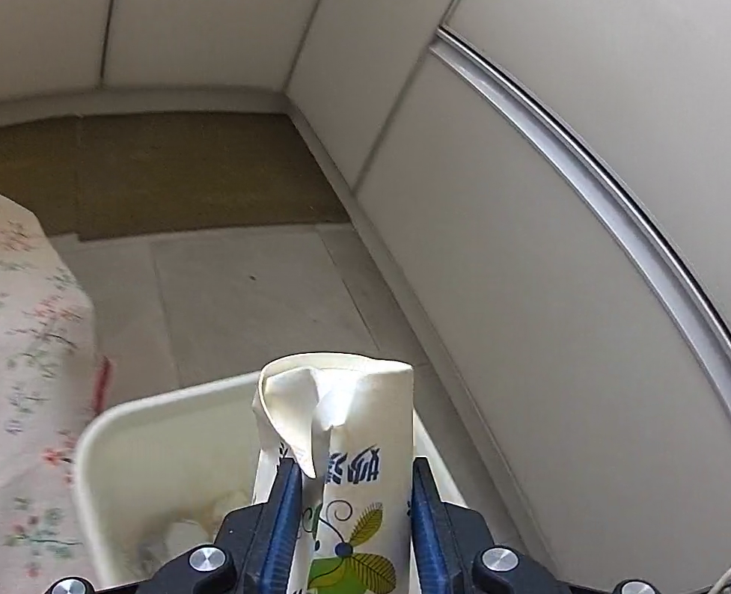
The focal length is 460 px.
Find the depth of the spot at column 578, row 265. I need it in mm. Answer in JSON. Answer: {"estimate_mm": 433}
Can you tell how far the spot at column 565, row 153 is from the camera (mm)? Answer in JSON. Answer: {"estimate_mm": 432}
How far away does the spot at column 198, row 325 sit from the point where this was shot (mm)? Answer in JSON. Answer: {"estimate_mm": 602}
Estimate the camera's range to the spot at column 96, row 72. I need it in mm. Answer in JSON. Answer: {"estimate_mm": 711}
